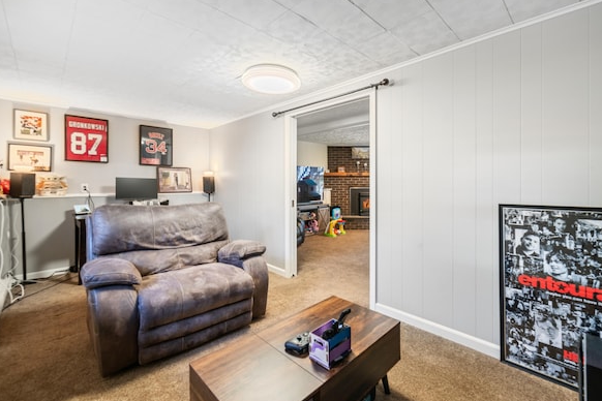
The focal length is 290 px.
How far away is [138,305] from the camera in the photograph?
6.12 ft

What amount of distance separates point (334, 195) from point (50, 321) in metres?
6.43

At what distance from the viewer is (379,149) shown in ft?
8.76

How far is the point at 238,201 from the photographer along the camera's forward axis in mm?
4589

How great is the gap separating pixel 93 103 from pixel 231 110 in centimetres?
174

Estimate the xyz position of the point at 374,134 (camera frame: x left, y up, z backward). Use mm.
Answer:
(-704, 618, -2695)

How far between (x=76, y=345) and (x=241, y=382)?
69.6 inches

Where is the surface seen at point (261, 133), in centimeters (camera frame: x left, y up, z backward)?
(56, 94, -409)

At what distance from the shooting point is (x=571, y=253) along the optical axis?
5.52ft

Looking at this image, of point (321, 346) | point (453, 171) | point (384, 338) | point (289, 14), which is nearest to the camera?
point (321, 346)

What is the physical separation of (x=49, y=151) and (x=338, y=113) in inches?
156

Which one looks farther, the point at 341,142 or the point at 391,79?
the point at 341,142

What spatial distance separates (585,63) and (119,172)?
524 centimetres

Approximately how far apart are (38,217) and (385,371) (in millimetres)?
4475

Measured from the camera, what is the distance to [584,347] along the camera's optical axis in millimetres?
1419

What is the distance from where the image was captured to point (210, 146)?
17.4ft

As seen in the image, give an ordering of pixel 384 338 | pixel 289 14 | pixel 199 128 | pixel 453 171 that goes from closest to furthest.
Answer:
1. pixel 384 338
2. pixel 289 14
3. pixel 453 171
4. pixel 199 128

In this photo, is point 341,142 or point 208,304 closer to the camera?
point 208,304

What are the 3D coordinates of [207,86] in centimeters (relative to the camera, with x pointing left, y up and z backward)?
(101, 124, -316)

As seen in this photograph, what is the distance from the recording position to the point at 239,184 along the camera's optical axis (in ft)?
14.9

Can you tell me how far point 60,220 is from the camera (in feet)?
12.8

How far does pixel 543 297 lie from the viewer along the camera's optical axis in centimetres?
178

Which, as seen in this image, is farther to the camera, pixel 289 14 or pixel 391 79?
pixel 391 79
